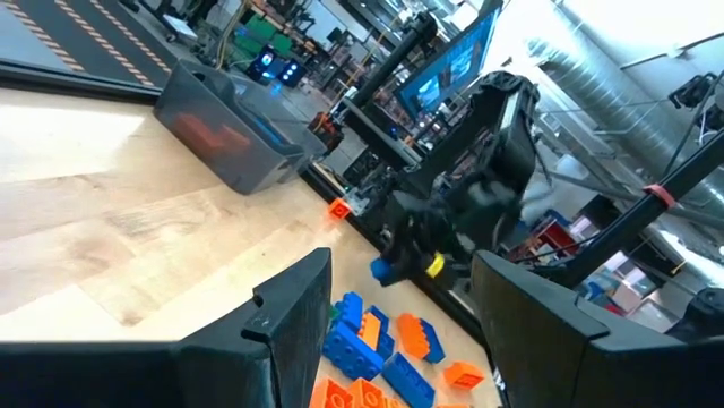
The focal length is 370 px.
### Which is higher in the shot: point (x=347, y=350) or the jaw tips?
In the shot, the jaw tips appear higher than point (x=347, y=350).

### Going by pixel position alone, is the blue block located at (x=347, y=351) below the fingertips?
Yes.

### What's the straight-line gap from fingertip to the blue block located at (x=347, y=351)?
Around 0.288 m, I'd say.

